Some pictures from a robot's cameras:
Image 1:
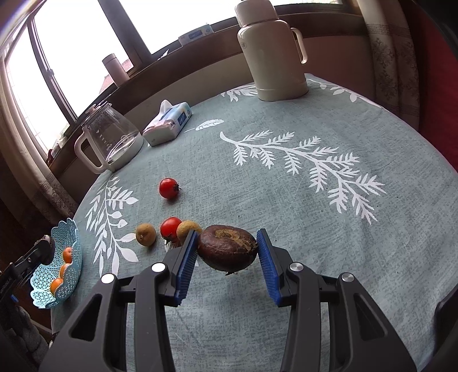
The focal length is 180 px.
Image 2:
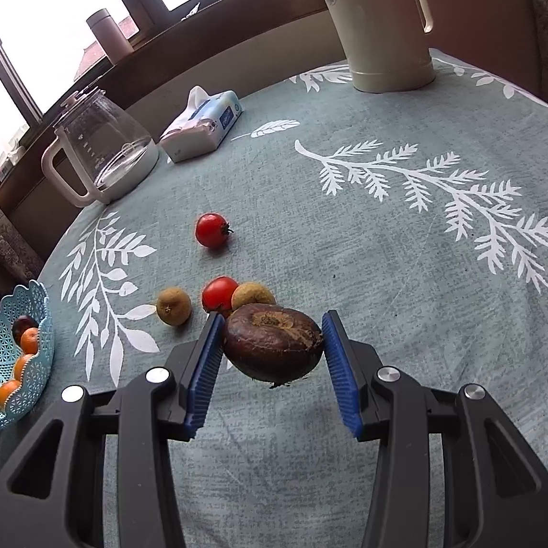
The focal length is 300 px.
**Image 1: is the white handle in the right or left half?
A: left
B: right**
B

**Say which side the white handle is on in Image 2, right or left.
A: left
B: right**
B

